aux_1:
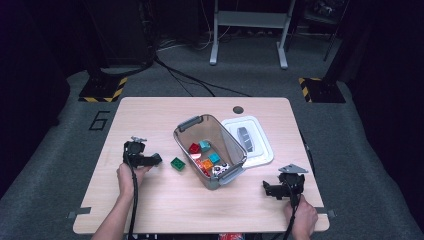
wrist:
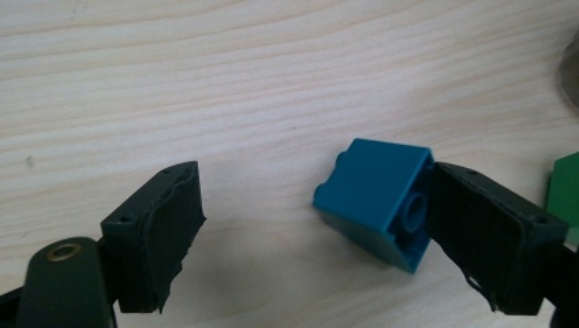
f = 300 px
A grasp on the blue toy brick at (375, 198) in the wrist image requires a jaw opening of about 31 millimetres.
